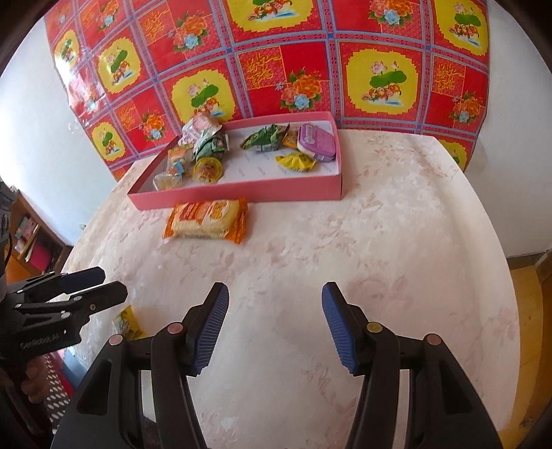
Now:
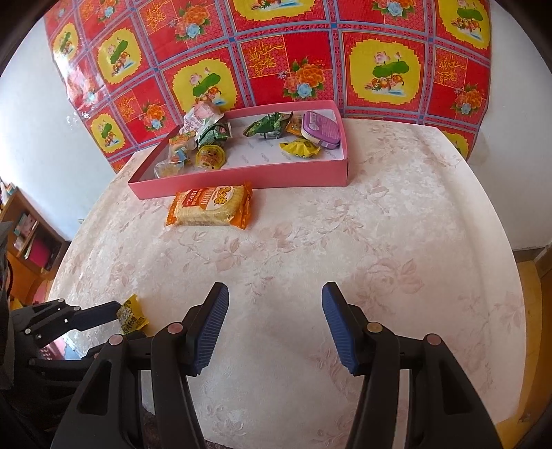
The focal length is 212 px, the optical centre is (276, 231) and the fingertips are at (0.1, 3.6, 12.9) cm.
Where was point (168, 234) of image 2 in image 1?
[166, 247]
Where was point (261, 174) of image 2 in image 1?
[257, 188]
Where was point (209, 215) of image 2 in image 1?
[205, 229]
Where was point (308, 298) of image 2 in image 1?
[300, 312]
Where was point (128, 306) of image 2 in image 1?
[125, 317]
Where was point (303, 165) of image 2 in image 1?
[298, 179]
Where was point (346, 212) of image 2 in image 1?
[340, 227]
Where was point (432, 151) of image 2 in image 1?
[429, 162]
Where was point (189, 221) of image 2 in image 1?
[186, 234]
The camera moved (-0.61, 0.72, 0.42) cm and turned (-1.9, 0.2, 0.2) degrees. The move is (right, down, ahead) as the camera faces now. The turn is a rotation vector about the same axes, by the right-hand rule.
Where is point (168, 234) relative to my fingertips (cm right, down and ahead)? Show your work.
In image 1: (166, 247)
Lens distortion: too large to triangulate
Estimated depth ≈ 20.4 cm
Right of the camera ≈ -11.4 cm
Down from the camera ≈ 0.4 cm
Offset = (right, down, depth) − fingertips = (-11.4, 0.4, 20.4) − (0.1, 3.6, 12.9) = (-11.5, -3.2, 7.5) cm
Between the fingers? no
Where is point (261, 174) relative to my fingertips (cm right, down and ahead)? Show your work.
In image 1: (257, 188)
Lens distortion: small
Corrected for the turn = (257, 188) rotated by (1.9, -0.2, -0.2) degrees = (256, 181)
Shift in y = 181 − 174 = 7 px, too small to triangulate
Estimated depth ≈ 19.9 cm
Right of the camera ≈ -1.5 cm
Down from the camera ≈ -5.5 cm
Offset = (right, down, depth) − fingertips = (-1.5, -5.5, 19.9) − (0.1, 3.6, 12.9) = (-1.6, -9.1, 7.0) cm
Between the fingers? no
